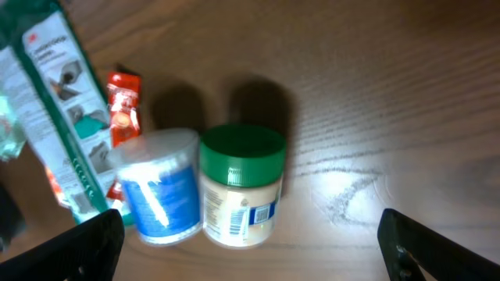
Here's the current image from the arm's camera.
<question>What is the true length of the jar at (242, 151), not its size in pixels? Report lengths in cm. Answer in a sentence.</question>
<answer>I make the jar at (242, 151) about 9.7 centimeters.</answer>
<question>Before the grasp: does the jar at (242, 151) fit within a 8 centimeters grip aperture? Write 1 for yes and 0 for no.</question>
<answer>1</answer>
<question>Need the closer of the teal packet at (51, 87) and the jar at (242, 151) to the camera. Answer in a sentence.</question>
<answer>Pretty sure it's the jar.</answer>
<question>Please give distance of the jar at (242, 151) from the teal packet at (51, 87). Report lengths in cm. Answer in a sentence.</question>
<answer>It comes to 26.2 centimeters.</answer>
